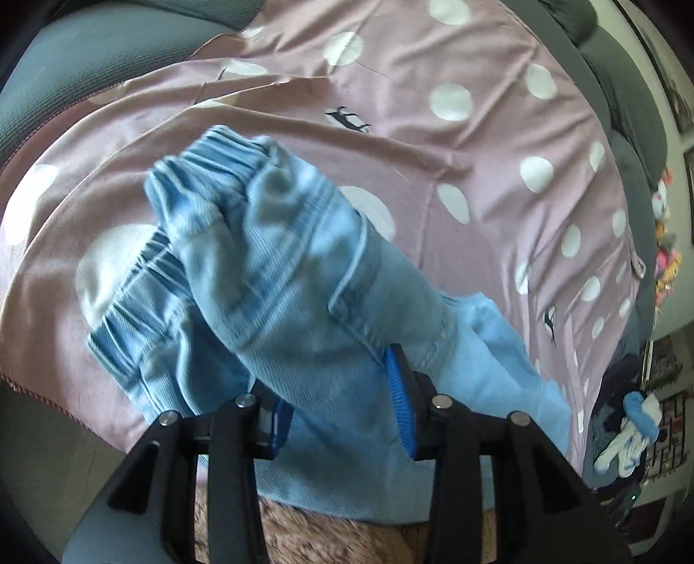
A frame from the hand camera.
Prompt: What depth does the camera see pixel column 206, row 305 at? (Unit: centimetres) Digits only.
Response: 8.4

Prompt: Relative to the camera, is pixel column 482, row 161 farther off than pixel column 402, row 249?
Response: Yep

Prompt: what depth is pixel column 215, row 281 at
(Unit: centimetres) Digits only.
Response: 8.5

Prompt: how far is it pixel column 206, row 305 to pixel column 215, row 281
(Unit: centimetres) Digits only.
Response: 0.9

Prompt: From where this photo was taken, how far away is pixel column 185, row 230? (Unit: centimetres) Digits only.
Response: 8.2

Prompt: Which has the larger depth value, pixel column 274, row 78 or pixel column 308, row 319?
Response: pixel column 274, row 78

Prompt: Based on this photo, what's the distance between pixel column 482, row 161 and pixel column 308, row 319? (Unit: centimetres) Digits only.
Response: 42.0

